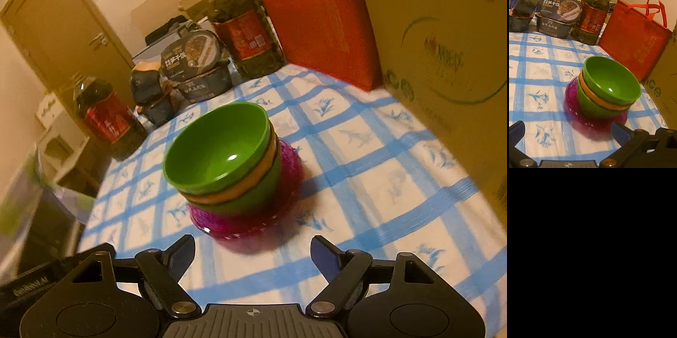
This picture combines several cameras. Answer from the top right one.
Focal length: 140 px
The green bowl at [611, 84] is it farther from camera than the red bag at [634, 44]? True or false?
False.
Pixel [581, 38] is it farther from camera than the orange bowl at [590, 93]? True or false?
True.
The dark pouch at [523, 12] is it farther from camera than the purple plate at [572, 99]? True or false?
True.
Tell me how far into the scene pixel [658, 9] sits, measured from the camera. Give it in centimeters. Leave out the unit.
57.5
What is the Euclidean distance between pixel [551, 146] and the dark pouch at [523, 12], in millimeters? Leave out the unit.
560
